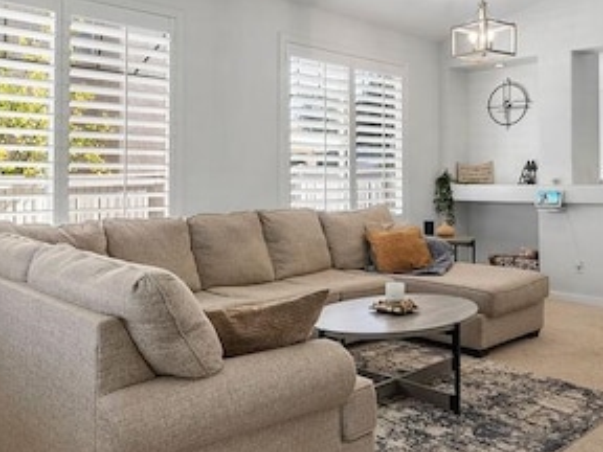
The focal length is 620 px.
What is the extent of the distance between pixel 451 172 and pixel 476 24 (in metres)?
2.60

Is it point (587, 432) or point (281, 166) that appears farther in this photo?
point (281, 166)

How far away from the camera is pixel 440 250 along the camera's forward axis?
4.95 metres

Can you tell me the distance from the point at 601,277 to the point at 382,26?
123 inches

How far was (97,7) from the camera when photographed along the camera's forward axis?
13.1ft

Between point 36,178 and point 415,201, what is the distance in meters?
4.01

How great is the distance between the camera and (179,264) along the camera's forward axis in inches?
156

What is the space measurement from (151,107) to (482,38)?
8.11ft

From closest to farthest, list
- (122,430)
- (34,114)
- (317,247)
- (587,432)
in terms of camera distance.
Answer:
(122,430)
(587,432)
(34,114)
(317,247)

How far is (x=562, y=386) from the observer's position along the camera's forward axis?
3562 mm

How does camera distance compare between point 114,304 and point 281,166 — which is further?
point 281,166

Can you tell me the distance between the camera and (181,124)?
4.51 metres

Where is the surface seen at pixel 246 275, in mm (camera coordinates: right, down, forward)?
(-381, 321, 4299)

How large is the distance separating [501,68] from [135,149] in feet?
14.8

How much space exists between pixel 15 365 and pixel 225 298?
5.88ft

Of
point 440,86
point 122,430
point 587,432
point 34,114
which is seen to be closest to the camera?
point 122,430

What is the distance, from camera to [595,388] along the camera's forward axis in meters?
3.55

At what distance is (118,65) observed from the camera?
411 cm

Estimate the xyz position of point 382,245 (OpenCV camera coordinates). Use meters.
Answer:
(0.62, 0.14, 4.84)

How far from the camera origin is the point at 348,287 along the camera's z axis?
416 centimetres

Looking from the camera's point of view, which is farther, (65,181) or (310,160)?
(310,160)

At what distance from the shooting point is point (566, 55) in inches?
228

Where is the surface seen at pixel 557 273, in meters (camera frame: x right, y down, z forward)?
(2.39, 0.42, 5.92)
